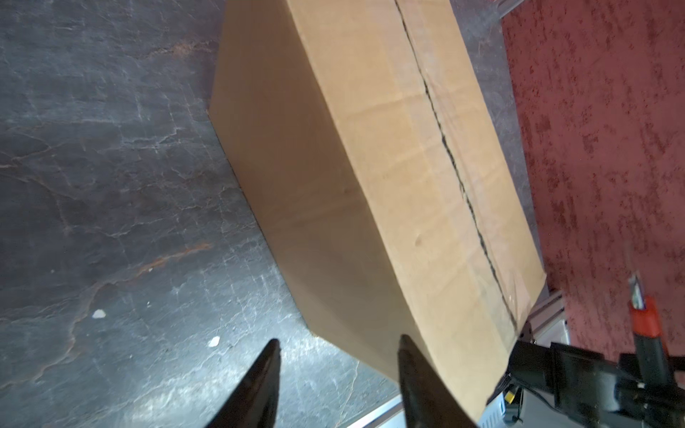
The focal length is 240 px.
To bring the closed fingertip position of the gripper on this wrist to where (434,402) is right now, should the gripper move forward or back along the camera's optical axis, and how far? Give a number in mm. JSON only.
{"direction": "back", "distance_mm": 31}

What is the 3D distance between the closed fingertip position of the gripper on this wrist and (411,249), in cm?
5.1

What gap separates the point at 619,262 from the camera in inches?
20.41

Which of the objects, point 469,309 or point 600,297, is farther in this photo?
point 600,297

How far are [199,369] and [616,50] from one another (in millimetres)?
881

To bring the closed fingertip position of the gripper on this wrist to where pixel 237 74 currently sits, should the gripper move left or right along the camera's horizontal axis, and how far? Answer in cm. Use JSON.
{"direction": "left", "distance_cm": 6.1}

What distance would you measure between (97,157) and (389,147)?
0.21 m

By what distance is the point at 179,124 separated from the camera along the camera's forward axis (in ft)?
0.69

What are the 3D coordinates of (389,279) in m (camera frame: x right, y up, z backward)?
(0.022, -0.028, -0.108)

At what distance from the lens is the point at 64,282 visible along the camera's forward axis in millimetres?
162

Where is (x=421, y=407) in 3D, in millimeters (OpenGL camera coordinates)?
(23, -52, -69)

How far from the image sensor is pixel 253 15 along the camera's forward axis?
0.361ft

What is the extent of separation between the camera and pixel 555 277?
61.0cm

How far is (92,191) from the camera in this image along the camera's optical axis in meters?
0.17

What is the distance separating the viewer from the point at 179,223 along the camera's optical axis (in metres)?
0.20

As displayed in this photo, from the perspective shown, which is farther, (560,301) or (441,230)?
(560,301)

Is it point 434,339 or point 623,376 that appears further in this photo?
point 623,376

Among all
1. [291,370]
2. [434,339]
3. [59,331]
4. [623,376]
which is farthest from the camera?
[623,376]

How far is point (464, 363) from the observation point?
0.383ft

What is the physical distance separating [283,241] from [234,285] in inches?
2.56

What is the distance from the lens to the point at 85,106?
17.9cm

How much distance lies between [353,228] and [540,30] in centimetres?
83.4

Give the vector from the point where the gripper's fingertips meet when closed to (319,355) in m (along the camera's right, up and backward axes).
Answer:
(-0.020, -0.088, -0.156)

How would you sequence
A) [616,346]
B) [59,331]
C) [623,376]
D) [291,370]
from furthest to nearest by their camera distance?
[616,346]
[623,376]
[291,370]
[59,331]

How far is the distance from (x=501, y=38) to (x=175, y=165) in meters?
0.79

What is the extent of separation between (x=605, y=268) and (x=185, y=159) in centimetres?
81.2

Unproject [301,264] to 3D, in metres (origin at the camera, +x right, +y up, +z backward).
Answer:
(-0.030, -0.037, -0.187)
